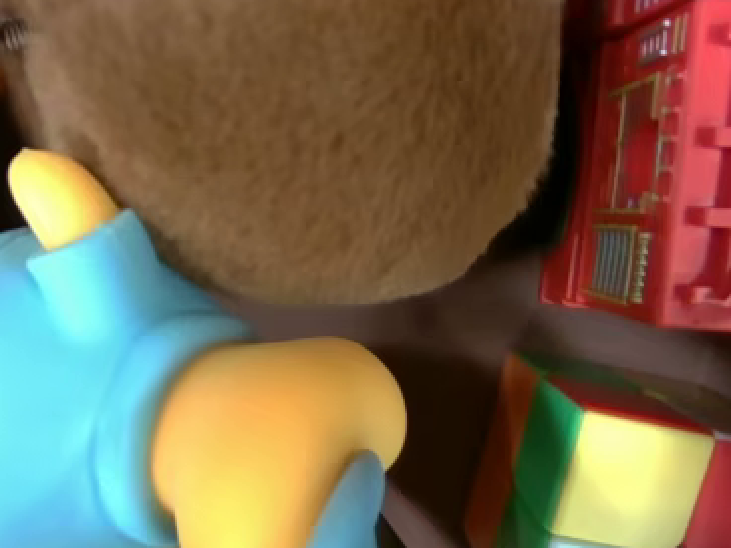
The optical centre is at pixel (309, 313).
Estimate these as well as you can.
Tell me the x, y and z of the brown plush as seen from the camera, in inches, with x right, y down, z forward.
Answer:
(0.0, -1.1, 3.2)
